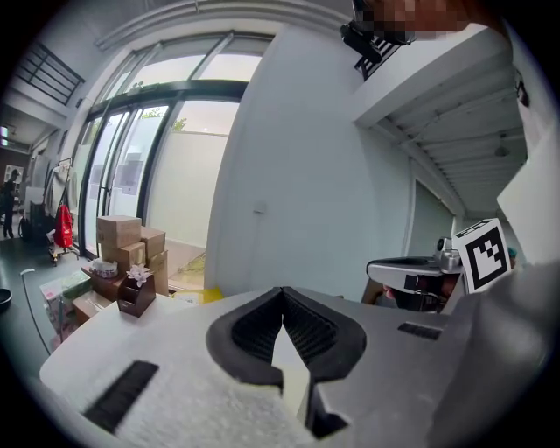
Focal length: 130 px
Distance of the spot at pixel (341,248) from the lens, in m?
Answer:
The camera sees the spot at pixel (341,248) at a depth of 1.191m.
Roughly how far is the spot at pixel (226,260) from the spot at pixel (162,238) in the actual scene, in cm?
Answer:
The actual distance between the spot at pixel (226,260) and the spot at pixel (162,238) is close to 64.1cm.
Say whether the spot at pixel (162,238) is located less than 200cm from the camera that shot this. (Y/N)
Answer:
Y
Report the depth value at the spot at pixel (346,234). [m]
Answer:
Looking through the camera, the spot at pixel (346,234) is about 1.192m away.
